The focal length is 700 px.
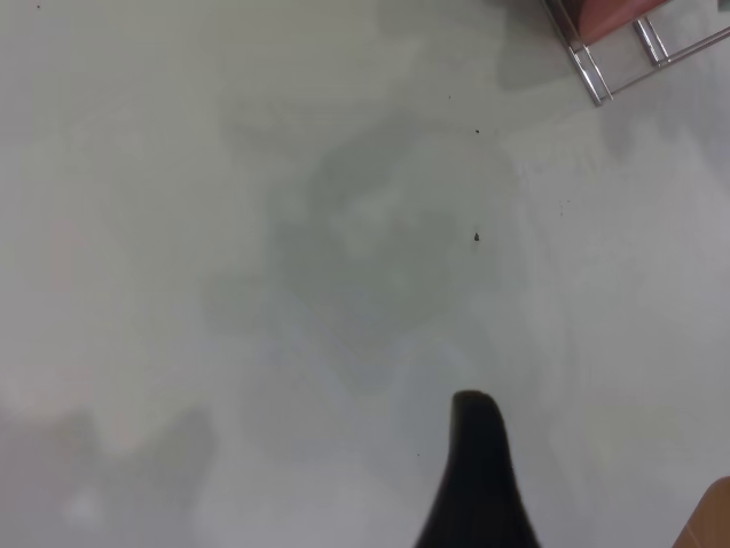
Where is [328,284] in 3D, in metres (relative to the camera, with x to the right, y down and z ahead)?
(-0.018, 0.005, 0.341)

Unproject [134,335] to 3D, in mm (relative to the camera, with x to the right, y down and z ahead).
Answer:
(-94, 25, 290)

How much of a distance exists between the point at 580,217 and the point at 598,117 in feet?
0.259

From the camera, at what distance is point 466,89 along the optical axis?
0.416 m

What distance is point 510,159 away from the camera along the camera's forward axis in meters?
0.423

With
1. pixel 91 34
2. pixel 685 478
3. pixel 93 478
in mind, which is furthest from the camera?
pixel 685 478

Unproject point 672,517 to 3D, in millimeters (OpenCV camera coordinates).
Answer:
(192, 153, 440)

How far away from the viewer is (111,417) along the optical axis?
0.914 ft

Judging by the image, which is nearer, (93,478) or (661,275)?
(93,478)

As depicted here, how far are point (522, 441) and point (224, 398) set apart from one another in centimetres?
17.2

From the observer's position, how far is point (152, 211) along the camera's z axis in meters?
0.304

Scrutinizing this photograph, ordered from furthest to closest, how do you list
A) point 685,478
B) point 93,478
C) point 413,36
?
point 685,478, point 413,36, point 93,478

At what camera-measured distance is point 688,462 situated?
0.458 meters

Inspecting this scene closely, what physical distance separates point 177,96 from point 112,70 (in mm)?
28

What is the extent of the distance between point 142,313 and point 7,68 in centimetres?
11.1

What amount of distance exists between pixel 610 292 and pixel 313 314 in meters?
0.214

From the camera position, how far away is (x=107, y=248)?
29.1 cm

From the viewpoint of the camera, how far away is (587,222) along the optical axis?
448 mm

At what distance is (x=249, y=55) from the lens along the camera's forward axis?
345mm

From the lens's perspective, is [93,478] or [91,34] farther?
[91,34]

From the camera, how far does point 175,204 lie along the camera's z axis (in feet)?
1.016

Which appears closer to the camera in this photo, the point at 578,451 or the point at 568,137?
the point at 578,451

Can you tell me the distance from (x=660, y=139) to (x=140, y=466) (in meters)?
0.416
